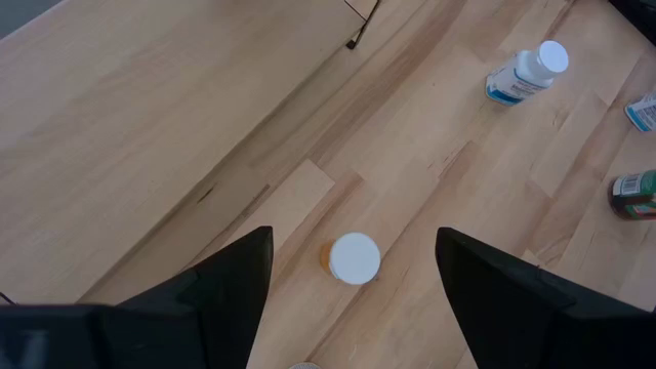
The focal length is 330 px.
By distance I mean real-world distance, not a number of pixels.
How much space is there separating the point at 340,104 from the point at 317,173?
8.9 cm

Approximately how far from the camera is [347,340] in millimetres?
341

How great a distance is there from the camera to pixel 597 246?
1.424 ft

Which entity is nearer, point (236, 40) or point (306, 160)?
point (236, 40)

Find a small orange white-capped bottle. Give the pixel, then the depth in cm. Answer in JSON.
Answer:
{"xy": [356, 259], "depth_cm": 29.0}

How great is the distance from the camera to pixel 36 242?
25.6cm

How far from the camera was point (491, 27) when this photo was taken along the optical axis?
462 mm

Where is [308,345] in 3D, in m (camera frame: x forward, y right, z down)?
(0.332, -0.022, 0.159)

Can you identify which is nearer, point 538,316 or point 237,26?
point 538,316

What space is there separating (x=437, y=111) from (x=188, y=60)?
0.29m

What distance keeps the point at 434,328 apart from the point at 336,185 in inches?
7.54

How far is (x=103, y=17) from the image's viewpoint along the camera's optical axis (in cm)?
29.8

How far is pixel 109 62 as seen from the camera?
292mm

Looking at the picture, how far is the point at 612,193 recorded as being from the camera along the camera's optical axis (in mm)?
453

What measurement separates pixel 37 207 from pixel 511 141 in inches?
19.99

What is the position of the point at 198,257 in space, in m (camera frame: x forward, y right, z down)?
(0.323, -0.129, 0.069)

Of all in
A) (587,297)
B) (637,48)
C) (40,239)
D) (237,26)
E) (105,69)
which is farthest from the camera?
(637,48)

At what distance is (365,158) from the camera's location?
1.255 ft
